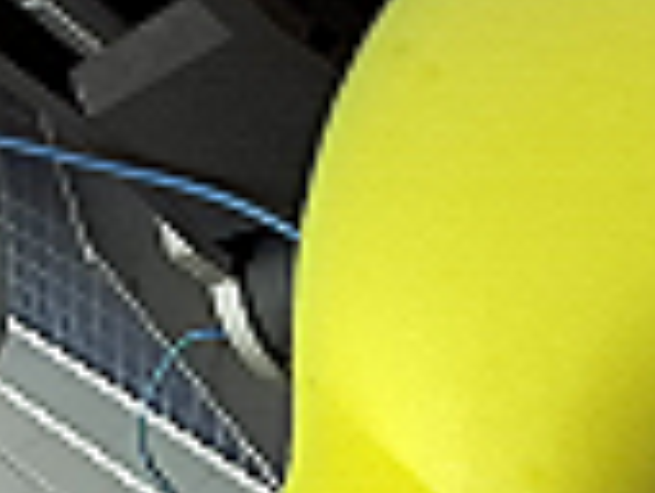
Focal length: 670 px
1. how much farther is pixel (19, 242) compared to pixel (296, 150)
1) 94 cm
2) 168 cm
1
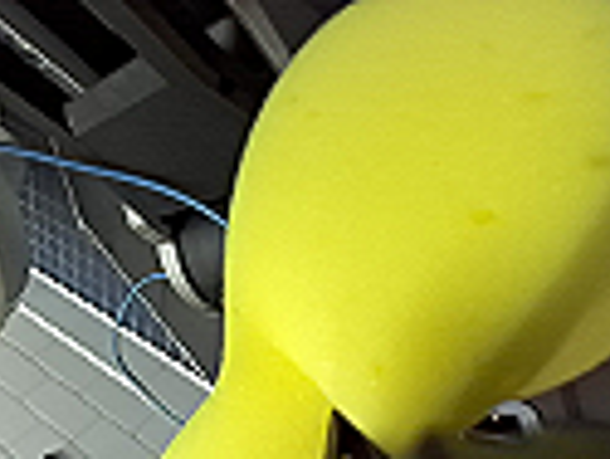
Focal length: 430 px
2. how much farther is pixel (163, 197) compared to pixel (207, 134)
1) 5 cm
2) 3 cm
1
